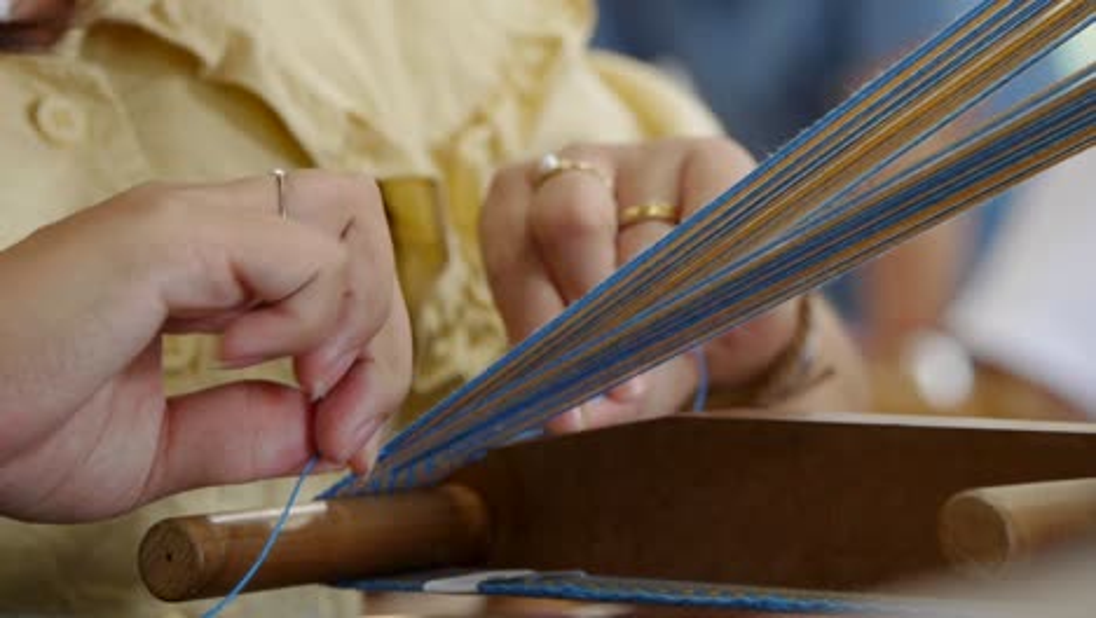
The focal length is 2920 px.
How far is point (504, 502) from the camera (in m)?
0.714
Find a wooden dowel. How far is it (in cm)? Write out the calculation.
Pixel: (317, 541)
Edges: (139, 560), (485, 523)
Size in the image = √((485 - 139)² + (560 - 523)²) = 348 px
Real size ≈ 8.0 cm
Distance from the camera = focal length × real size / size in the image = 2920 × 8.0 / 348 = 67.1 cm
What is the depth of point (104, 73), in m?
0.746
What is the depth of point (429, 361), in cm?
80.0
